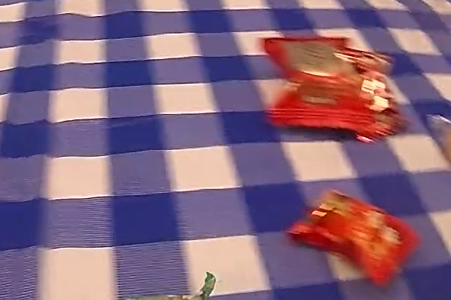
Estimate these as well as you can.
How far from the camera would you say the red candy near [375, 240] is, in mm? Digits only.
193
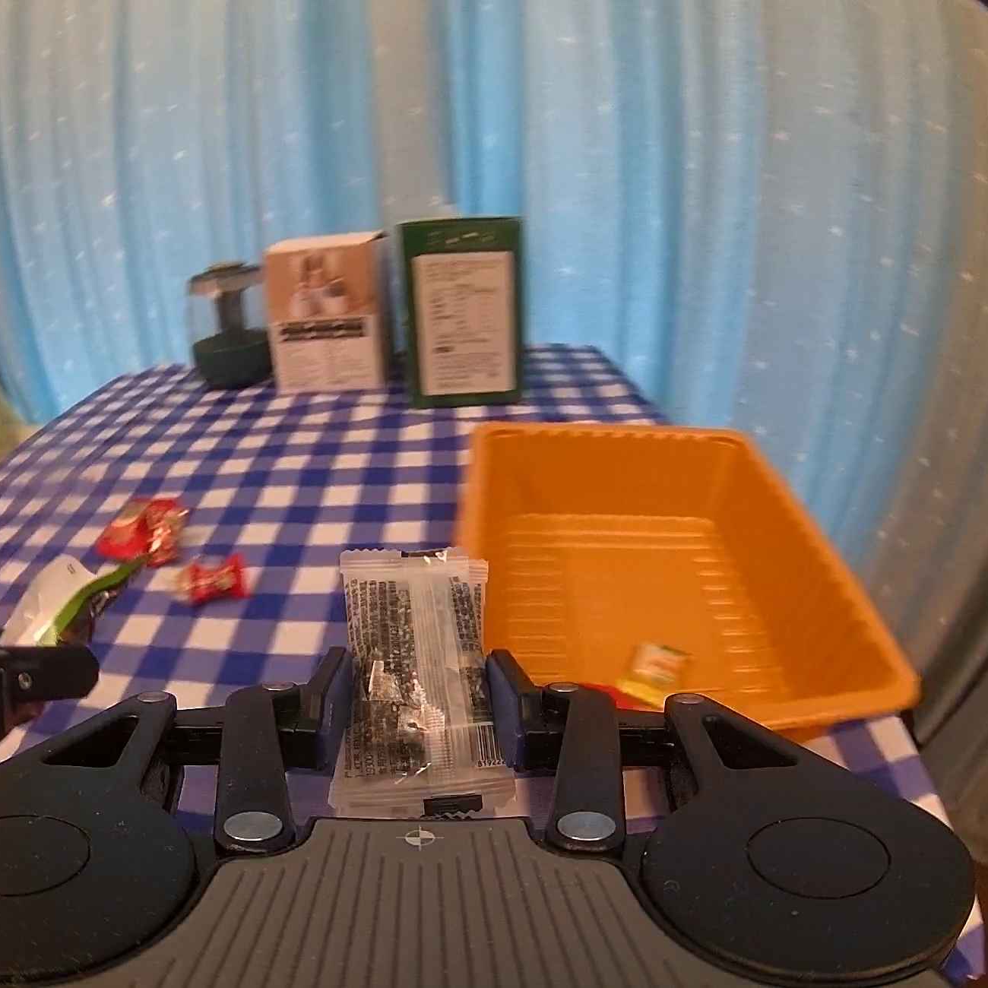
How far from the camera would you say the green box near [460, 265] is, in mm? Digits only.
519
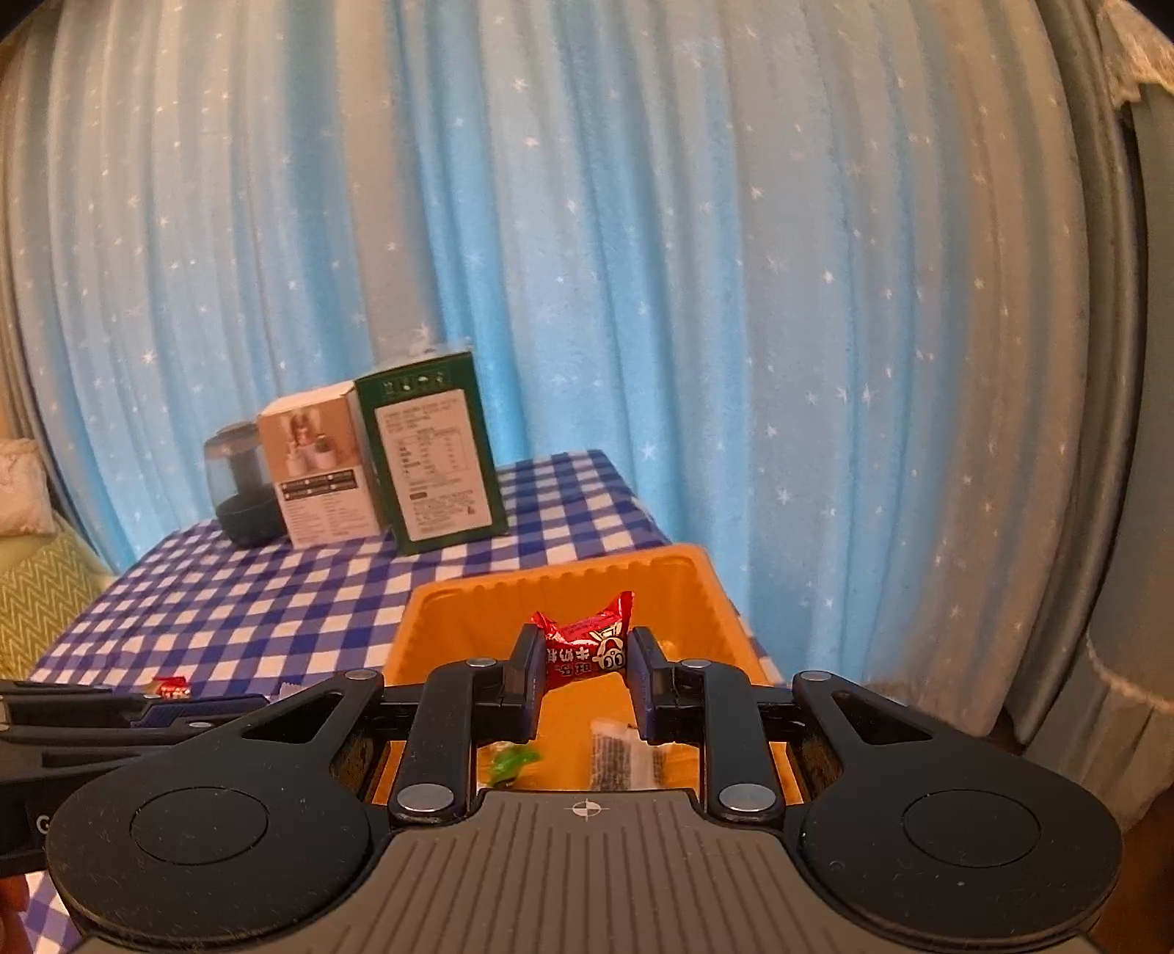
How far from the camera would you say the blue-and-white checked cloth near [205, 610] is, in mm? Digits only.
513
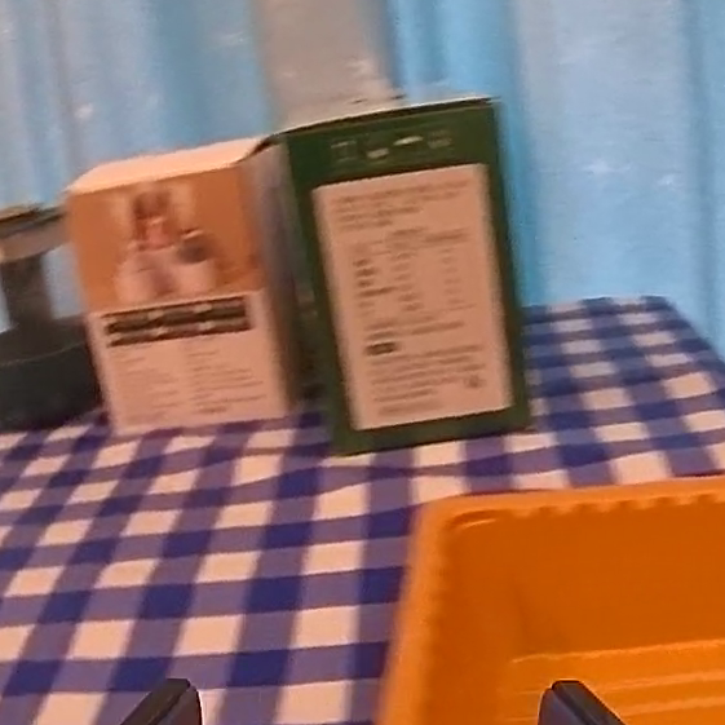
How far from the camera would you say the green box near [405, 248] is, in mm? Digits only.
541
